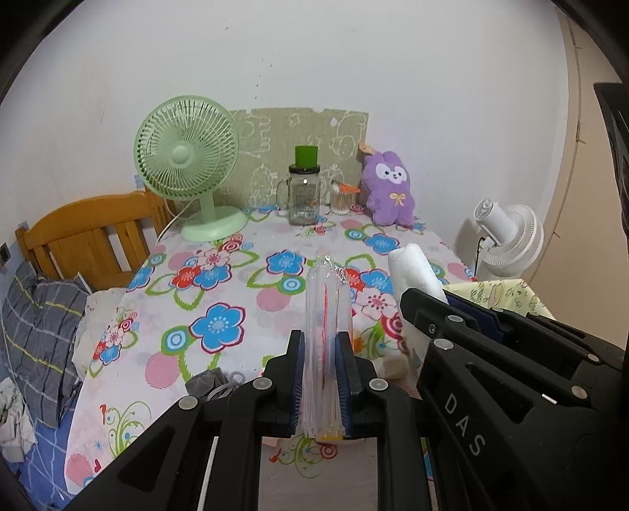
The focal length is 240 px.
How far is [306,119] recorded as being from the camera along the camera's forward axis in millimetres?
535

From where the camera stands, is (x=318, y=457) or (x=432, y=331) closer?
(x=432, y=331)

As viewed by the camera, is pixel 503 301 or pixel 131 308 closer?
pixel 503 301

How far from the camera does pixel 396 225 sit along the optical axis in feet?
1.960

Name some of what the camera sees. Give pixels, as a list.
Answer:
- wall [354,59]

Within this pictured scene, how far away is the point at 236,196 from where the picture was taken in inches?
24.91

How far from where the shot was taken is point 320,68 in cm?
44.9

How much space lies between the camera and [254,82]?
1.473 feet

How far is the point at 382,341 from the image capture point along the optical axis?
30.7 cm

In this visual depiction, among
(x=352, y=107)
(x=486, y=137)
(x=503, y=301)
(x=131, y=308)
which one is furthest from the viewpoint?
(x=486, y=137)

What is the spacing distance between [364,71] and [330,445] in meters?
0.761

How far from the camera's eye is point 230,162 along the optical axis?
40.5 centimetres

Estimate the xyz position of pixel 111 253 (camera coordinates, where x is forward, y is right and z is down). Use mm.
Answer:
(617, -720, -74)

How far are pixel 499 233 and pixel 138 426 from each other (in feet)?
3.210

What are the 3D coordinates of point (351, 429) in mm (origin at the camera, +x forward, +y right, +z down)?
(63, 11, 48)

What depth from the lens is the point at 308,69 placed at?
0.448 metres

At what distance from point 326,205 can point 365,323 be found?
0.434 metres

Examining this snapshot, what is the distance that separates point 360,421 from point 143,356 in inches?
12.86
